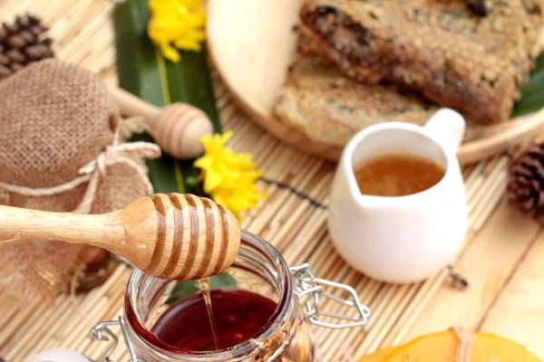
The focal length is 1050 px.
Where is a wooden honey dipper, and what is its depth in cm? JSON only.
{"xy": [168, 123], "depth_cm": 52.1}
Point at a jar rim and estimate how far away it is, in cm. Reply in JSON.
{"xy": [242, 346], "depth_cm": 37.0}
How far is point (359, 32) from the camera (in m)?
0.519
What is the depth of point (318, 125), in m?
0.515
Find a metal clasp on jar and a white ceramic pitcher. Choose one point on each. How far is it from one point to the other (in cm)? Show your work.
Metal clasp on jar: pixel (325, 293), depth ≈ 43.4 cm
White ceramic pitcher: pixel (406, 217), depth ≈ 45.0 cm
Offset in the image plane ≈ 4.7 cm
Depth offset = 45.0 - 43.4 = 1.6 cm
Total distance = sqrt(offset in the image plane^2 + depth offset^2) = sqrt(4.7^2 + 1.6^2) = 5.0 cm
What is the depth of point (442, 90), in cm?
51.5
